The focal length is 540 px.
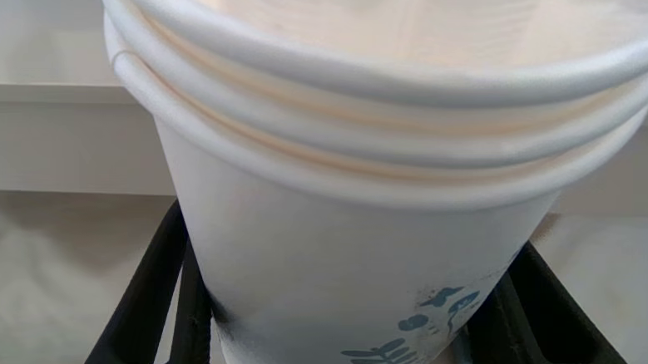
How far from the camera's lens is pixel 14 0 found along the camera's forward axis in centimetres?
51.3

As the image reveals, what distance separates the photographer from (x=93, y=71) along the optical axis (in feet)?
1.30

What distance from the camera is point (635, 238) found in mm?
600

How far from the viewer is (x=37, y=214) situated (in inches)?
26.59

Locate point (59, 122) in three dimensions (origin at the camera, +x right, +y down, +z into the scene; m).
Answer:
(-0.198, -0.044, 0.400)

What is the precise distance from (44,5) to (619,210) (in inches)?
20.81

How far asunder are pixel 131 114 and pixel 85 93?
34 mm

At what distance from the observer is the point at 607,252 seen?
0.61 meters

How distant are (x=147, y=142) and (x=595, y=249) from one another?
48.4cm

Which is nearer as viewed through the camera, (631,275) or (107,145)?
(107,145)

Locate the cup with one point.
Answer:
[353,260]

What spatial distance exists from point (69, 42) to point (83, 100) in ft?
0.26

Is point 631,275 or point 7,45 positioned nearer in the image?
point 7,45

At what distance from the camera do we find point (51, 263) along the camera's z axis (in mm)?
648

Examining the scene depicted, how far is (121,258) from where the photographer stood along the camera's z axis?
64.8 centimetres

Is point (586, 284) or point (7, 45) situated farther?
point (586, 284)

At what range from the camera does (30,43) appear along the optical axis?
17.07 inches

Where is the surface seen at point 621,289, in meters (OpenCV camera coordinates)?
(0.341, 0.125, 0.636)
